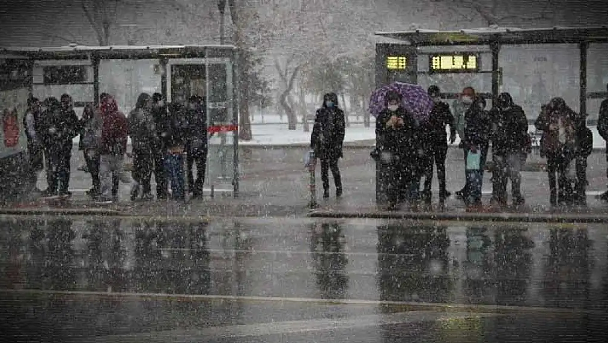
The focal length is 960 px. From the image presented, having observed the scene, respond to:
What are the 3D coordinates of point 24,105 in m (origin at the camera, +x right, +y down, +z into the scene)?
(-6.16, -1.46, 21.20)

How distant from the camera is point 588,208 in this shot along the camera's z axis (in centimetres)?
1717

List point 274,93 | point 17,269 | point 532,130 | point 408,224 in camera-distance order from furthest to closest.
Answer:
point 274,93 > point 532,130 > point 408,224 > point 17,269

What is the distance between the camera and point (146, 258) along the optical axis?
12.4m

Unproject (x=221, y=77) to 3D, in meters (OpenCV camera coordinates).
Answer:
(-1.64, -1.88, 19.26)

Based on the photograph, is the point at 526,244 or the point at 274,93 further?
the point at 274,93

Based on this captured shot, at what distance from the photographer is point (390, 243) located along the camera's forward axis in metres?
13.7

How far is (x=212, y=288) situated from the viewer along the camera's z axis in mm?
10258

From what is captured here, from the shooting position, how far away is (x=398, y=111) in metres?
17.4

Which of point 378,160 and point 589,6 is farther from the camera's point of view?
point 589,6

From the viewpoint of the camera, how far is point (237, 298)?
966 centimetres

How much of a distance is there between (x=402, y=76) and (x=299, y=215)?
137 inches

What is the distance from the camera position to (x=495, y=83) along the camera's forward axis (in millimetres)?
18388

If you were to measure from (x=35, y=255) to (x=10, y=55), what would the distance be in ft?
28.0

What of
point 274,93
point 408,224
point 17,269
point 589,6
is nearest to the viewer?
point 17,269

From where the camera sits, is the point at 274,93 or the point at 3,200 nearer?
the point at 3,200

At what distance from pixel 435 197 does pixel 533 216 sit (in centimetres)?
348

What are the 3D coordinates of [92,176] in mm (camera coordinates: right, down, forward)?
(-4270, 91, 19420)

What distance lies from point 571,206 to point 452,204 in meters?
2.15

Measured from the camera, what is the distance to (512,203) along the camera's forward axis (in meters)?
17.9

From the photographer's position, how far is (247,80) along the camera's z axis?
46991 millimetres

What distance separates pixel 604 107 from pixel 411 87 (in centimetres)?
354

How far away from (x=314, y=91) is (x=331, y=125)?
148 ft
